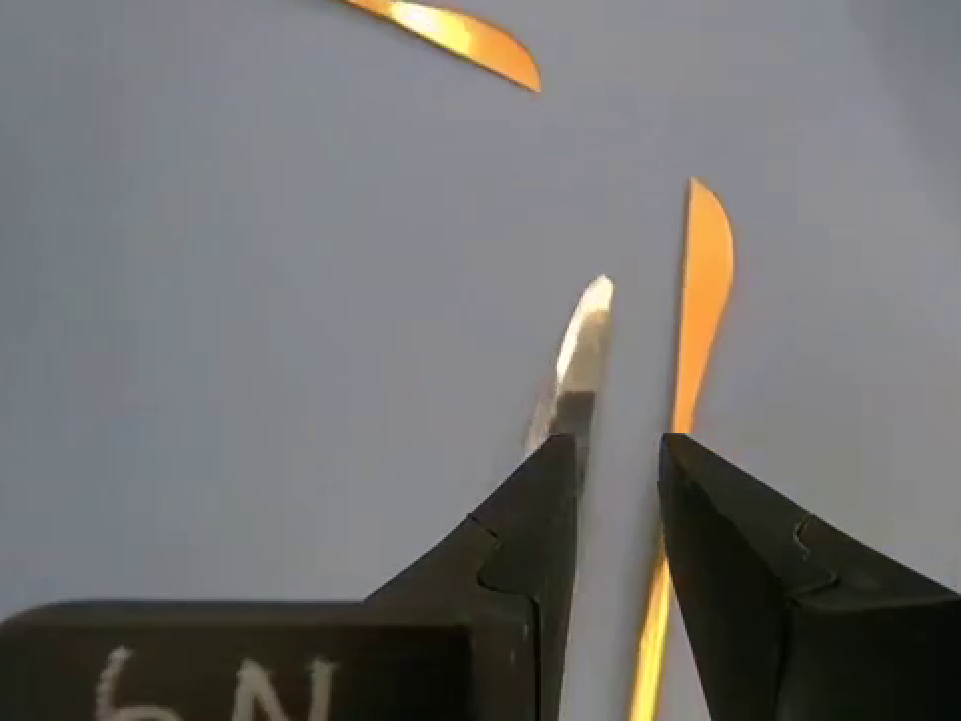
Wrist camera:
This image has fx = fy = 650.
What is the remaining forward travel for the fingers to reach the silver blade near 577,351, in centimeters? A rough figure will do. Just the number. 11
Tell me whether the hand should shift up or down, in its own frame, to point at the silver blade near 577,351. down
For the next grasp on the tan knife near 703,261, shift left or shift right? right
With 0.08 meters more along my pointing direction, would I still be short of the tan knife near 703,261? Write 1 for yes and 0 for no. 1
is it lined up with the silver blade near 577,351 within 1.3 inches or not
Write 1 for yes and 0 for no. 1
